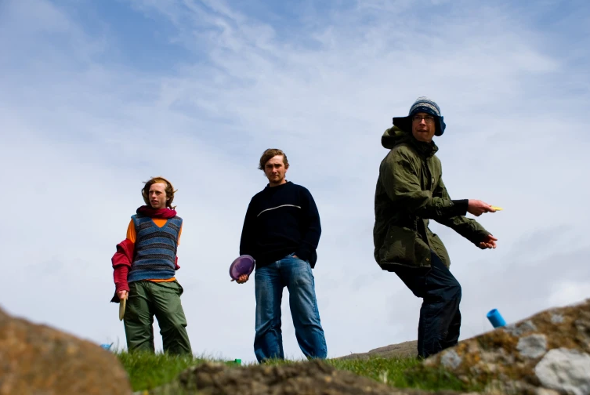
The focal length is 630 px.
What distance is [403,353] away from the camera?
1045 centimetres

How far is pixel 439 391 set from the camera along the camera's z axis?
3.60 m

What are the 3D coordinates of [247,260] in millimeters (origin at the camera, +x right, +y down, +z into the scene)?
(-584, 771, 7646)

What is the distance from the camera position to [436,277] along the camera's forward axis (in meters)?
6.26

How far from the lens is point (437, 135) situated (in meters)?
7.07

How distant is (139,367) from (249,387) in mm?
1918

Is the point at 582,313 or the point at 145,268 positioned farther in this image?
the point at 145,268

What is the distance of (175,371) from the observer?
180 inches

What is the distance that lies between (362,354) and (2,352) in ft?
32.5

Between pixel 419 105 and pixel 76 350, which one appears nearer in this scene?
pixel 76 350

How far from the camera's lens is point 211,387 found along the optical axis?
358 cm

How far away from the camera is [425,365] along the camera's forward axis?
459 cm

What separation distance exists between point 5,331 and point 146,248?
213 inches

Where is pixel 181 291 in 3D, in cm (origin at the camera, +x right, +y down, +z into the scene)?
(-150, 124, 826)

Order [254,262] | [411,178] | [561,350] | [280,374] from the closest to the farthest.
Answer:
1. [280,374]
2. [561,350]
3. [411,178]
4. [254,262]

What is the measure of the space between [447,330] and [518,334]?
177 cm

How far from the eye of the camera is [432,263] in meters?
6.30

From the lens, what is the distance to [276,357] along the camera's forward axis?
7.01 m

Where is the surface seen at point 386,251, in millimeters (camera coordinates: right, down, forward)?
(939, 558, 6401)

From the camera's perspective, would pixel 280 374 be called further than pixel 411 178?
No

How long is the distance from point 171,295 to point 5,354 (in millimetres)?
5450

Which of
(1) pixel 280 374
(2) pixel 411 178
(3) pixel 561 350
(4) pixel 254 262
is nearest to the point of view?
(1) pixel 280 374

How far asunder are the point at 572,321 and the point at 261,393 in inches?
96.8
